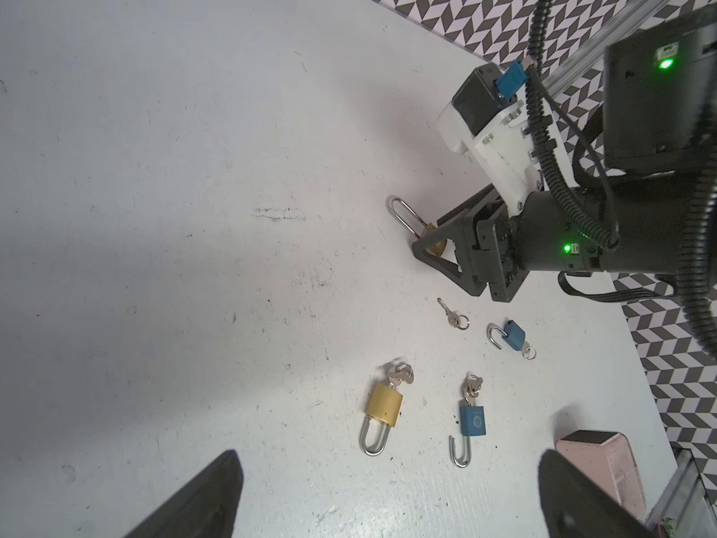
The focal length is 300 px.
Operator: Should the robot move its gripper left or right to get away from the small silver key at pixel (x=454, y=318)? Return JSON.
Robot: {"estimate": "left"}
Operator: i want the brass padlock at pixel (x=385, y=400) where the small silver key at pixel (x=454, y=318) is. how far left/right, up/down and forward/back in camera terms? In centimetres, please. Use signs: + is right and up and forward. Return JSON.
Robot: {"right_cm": 7.1, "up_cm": 5.4, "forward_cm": 7.7}
